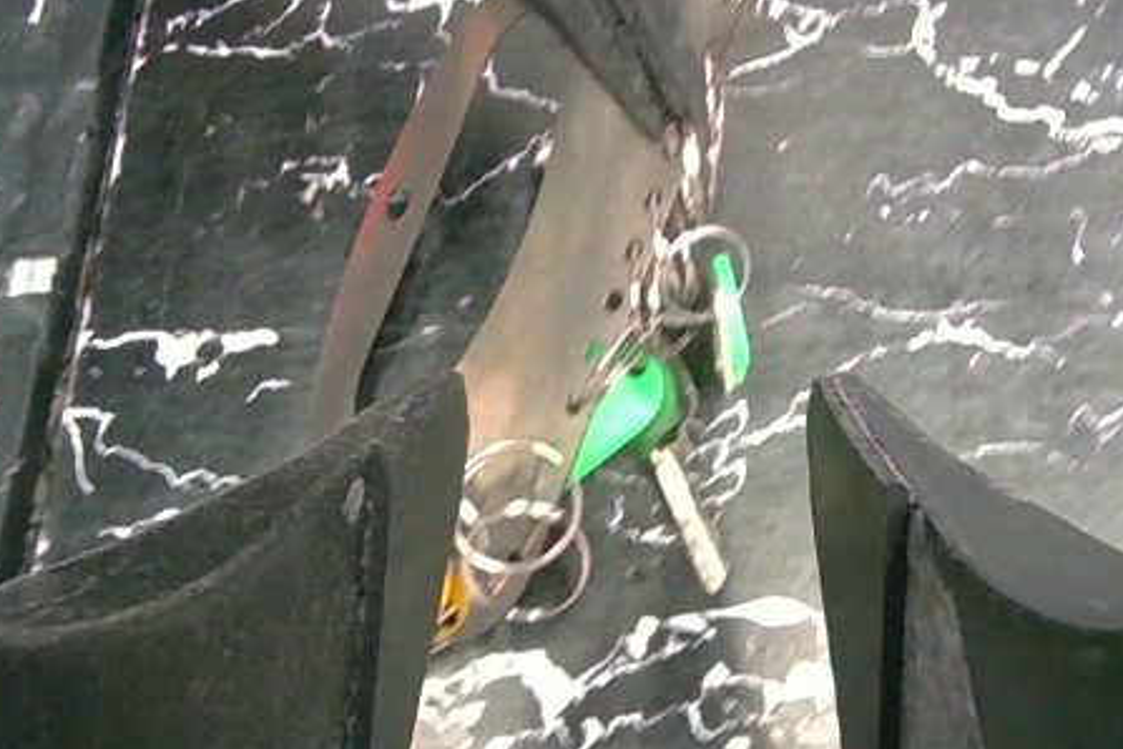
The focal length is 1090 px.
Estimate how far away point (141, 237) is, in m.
0.256
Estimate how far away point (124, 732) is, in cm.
5.5
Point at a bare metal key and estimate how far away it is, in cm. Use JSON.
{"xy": [697, 531], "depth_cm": 22.9}
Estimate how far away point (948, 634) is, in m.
0.069
